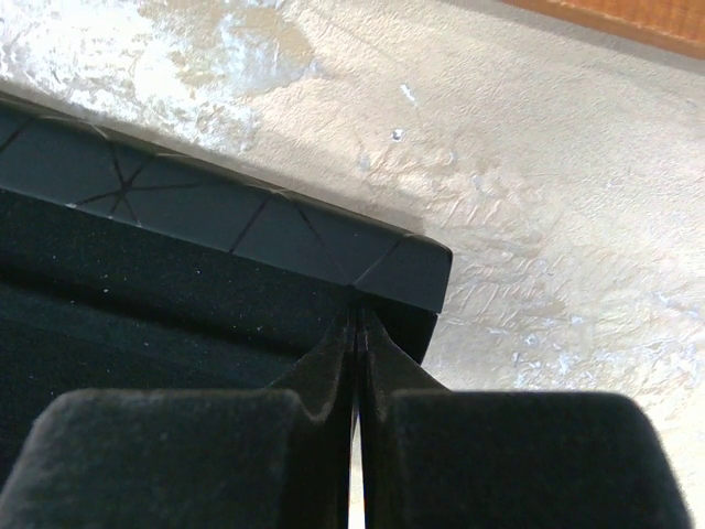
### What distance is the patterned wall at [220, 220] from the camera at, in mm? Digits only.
132

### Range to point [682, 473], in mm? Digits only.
205

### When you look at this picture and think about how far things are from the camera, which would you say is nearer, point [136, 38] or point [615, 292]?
point [136, 38]

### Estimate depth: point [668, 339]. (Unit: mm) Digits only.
181

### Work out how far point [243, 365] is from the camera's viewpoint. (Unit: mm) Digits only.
151

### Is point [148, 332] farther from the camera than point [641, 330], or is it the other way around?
point [641, 330]

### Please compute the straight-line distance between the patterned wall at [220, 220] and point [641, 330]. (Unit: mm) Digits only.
170

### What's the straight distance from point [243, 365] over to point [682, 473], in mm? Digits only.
212

